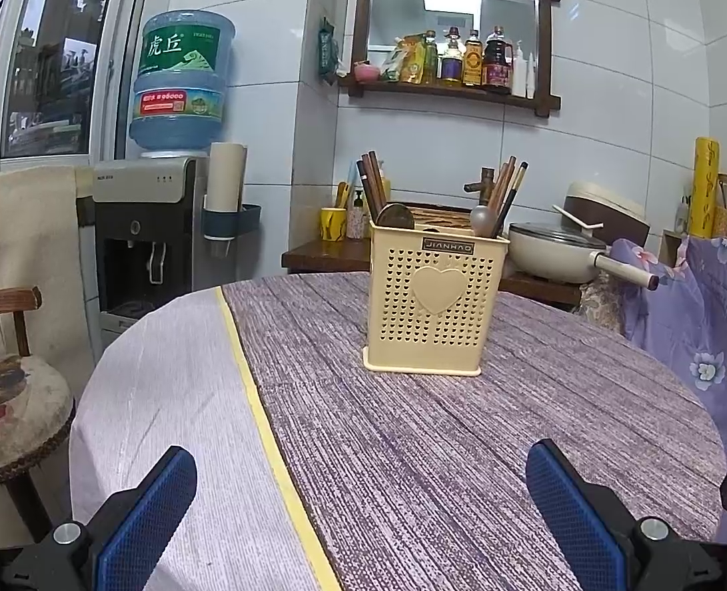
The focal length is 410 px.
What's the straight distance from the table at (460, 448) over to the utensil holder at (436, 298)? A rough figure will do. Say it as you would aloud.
sixteen centimetres
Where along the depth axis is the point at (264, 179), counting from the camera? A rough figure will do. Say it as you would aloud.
one hundred nine centimetres
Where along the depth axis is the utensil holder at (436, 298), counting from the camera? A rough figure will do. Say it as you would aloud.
forty-one centimetres
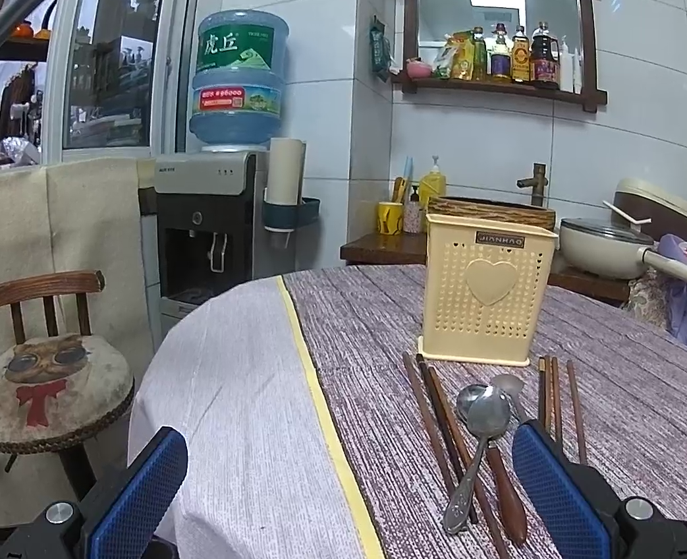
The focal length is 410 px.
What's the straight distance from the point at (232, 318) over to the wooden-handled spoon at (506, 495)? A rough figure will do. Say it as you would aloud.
forty-one centimetres
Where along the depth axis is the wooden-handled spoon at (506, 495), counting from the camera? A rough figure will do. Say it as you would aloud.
twenty-three centimetres
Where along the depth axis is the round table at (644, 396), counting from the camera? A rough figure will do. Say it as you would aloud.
thirty-five centimetres
